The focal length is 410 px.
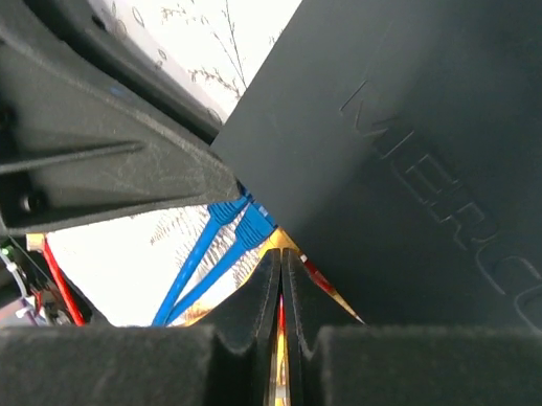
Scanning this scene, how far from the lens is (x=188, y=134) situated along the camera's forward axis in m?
0.139

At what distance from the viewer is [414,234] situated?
10.4 centimetres

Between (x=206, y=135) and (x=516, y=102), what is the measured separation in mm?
105

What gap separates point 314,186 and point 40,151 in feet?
0.309

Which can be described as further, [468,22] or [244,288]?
[244,288]

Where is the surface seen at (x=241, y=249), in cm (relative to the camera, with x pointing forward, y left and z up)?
(16.7, 1.2, -1.9)

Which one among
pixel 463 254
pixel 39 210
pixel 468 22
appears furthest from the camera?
pixel 39 210

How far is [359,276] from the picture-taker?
12.0cm

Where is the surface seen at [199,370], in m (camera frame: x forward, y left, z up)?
(0.038, 0.007, -0.015)

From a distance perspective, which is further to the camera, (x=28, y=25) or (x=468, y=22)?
(x=28, y=25)

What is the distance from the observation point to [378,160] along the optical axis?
101mm

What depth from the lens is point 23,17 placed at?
124 mm

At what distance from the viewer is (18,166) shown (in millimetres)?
135

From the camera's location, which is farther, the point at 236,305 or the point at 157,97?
the point at 157,97

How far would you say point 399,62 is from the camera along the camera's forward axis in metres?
0.089

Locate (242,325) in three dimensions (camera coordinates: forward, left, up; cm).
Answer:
(8.0, 0.5, -2.4)

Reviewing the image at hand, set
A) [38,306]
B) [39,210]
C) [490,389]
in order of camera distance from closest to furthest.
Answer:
[490,389]
[39,210]
[38,306]

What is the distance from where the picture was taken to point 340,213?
115 millimetres

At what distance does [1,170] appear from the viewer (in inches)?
5.26

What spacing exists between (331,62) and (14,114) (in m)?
0.105

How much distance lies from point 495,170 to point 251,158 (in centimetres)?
6.8

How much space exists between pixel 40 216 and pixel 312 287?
10.3 cm
